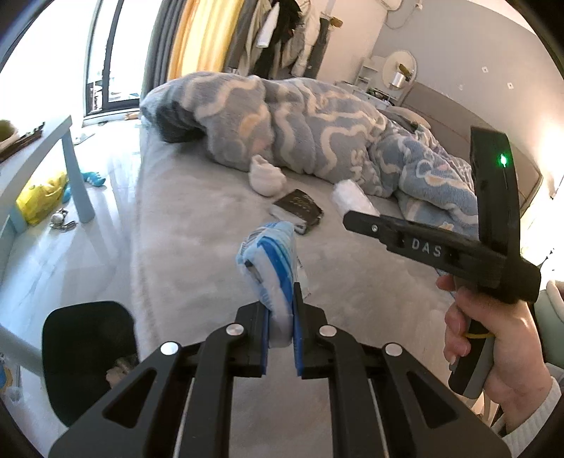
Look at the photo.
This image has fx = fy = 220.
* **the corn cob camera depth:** no corn cob in view
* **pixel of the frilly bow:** not visible
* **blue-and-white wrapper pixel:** (x=273, y=264)
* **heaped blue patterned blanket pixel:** (x=310, y=127)
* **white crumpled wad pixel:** (x=266, y=176)
